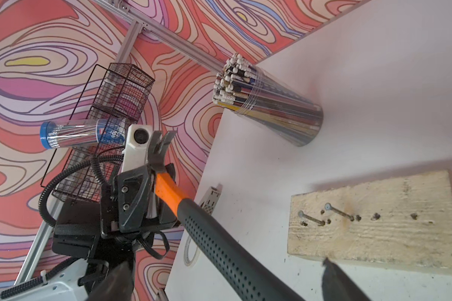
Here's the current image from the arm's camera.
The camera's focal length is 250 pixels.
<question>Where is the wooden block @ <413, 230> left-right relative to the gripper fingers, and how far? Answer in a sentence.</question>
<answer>To line the gripper up with the wooden block @ <413, 230>, it needs to move 17.6 centimetres to the right.</answer>
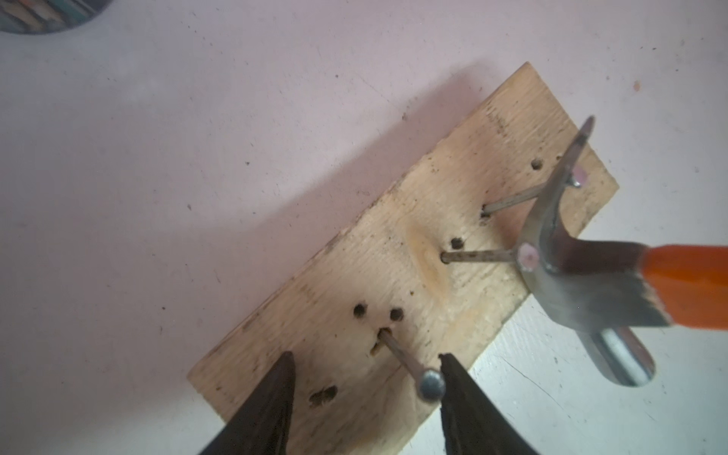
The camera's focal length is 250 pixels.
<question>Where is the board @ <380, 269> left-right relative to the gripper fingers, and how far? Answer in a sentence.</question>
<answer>To line the gripper up with the board @ <380, 269>, it needs to move 0.6 centimetres to the right.</answer>
